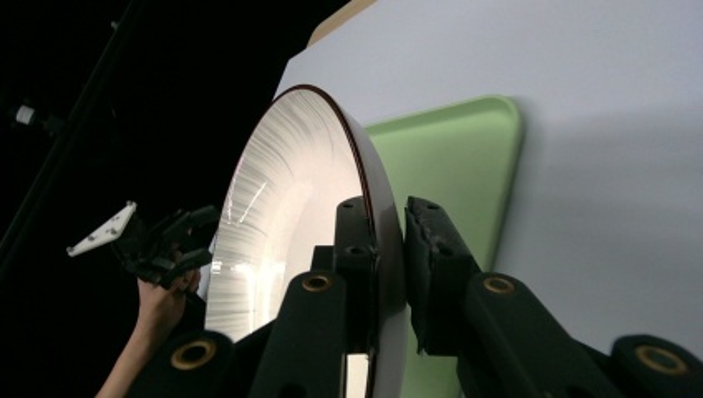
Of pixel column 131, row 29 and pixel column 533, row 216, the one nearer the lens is pixel column 533, row 216.
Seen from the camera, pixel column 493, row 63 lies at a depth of 28.1 cm.
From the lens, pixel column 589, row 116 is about 20.4 cm away.
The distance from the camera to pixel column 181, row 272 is 45.9 cm.
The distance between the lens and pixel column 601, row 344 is 16.4 cm.
